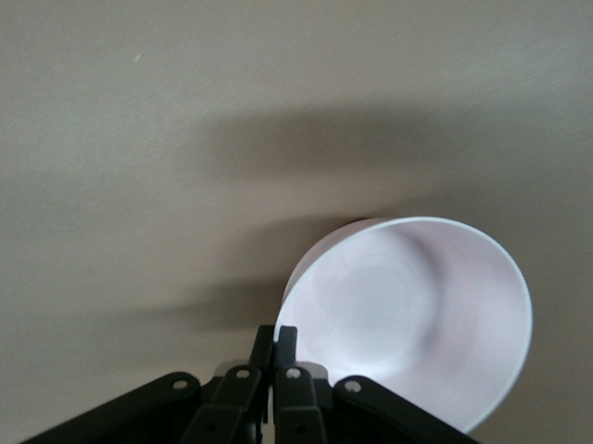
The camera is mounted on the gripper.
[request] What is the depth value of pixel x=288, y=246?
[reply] 187 mm or so.
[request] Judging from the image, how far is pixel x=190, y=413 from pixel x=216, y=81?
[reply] Close to 138 mm.
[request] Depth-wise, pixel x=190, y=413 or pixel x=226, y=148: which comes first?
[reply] Pixel x=190, y=413, it seems.
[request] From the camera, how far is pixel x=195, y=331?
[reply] That's 195 mm.
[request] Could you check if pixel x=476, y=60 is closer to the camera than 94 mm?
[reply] no
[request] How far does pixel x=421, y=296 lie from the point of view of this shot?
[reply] About 192 mm.
